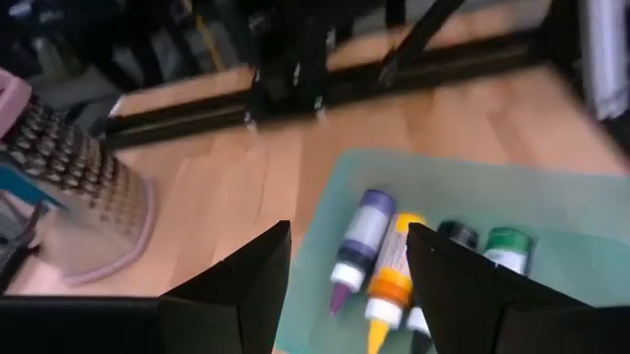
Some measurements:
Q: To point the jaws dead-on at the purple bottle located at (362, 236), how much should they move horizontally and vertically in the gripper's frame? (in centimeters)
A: right 2.9 centimeters, then down 8.7 centimeters
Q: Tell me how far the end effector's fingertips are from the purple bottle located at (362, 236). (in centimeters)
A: approx. 17.7 centimeters
